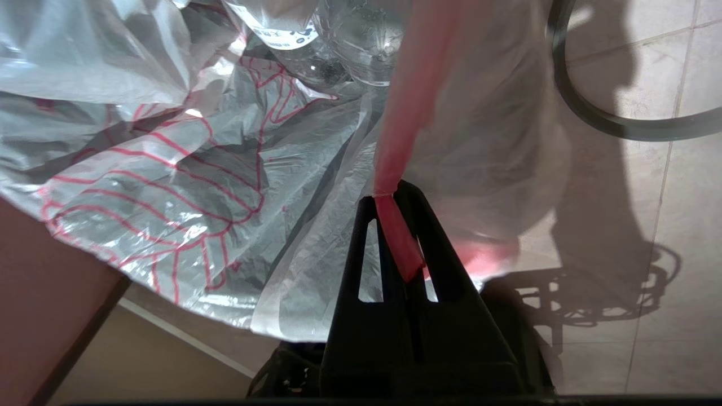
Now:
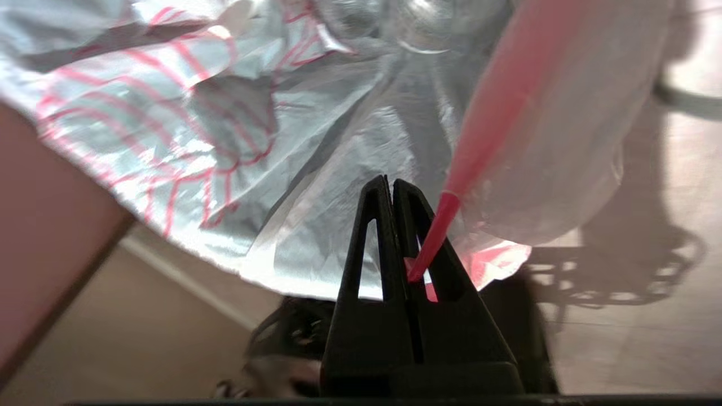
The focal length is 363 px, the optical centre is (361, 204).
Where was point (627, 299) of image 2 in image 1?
[618, 314]
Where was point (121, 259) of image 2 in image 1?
[122, 319]
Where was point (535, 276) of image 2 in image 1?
[523, 300]
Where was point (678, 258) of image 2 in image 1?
[655, 270]
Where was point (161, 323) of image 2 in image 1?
[165, 382]
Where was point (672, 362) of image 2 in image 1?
[680, 375]
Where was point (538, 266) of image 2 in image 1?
[524, 290]
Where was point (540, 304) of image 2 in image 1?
[535, 327]
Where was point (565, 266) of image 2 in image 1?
[550, 287]
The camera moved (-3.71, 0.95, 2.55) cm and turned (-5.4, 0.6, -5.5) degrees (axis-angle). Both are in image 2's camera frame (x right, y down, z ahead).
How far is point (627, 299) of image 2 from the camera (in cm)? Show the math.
Match in image 1: (618, 314)
Lens distortion: small
Without the rotation = (618, 314) rotated by (5.4, -0.6, 5.5) degrees = (596, 300)
Parallax in x = 596 - 627 = -31 px
Pixels from centre = 596 - 361 = 235 px
Depth = (focal length * move right - pixels from centre * move ahead) / parallax = (363 * (-3.71) - 235 * 2.55) / (-31) = (-1346.73 - 599.25) / (-31) = -1945.98 / (-31) = 62.8 cm
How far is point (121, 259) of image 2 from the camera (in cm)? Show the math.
Match in image 1: (122, 319)
Lens distortion: small
Without the rotation = (122, 319) rotated by (5.4, -0.6, 5.5) degrees = (114, 260)
Parallax in x = 114 - 121 = -7 px, too small to triangulate
Depth by eye: about 91.2 cm
